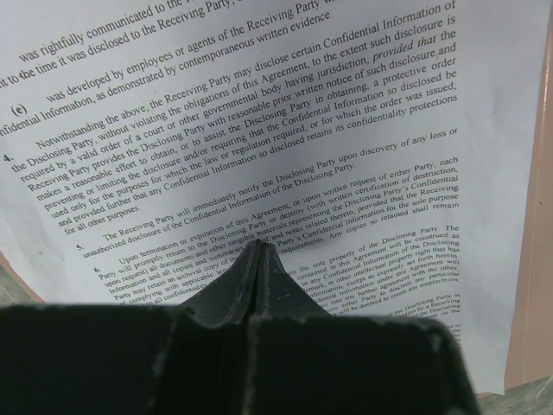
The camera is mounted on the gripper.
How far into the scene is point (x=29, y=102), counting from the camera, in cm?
11.2 cm
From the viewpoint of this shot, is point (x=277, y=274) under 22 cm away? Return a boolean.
true
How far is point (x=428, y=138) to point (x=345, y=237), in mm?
54 mm
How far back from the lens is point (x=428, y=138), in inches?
5.2 in
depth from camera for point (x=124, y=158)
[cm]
12.5 cm
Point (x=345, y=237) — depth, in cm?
15.4 cm
